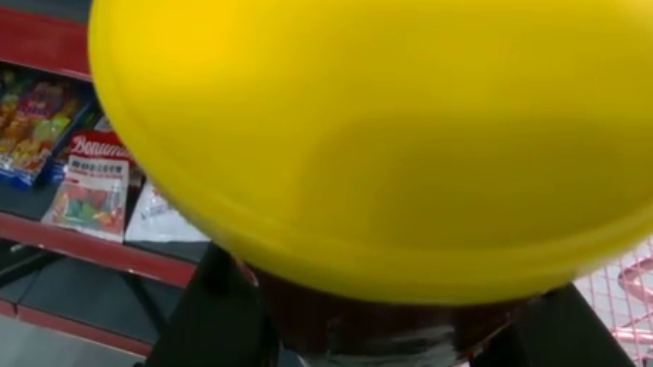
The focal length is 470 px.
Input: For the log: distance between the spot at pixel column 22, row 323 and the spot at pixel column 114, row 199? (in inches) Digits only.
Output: 24.7
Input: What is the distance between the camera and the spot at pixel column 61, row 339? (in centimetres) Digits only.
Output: 107.8
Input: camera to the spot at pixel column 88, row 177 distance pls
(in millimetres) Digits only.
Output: 705
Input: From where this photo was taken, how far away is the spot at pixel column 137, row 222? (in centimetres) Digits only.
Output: 68.8
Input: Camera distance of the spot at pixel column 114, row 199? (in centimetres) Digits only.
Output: 69.5
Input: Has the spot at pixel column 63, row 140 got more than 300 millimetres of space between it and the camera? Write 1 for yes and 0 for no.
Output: 1
